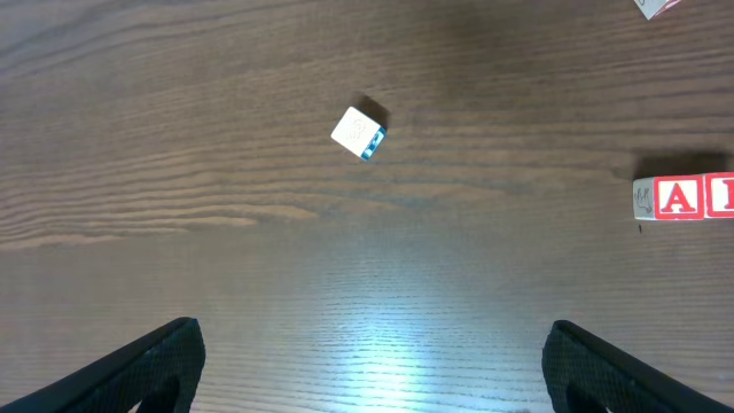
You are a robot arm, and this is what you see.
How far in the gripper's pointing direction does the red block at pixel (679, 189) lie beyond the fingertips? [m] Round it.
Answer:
0.16 m
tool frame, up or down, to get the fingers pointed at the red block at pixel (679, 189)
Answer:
Down
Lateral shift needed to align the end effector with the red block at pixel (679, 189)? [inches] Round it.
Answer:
Right 8 in
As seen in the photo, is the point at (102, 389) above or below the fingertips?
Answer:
Below
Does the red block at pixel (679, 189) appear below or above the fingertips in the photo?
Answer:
Above
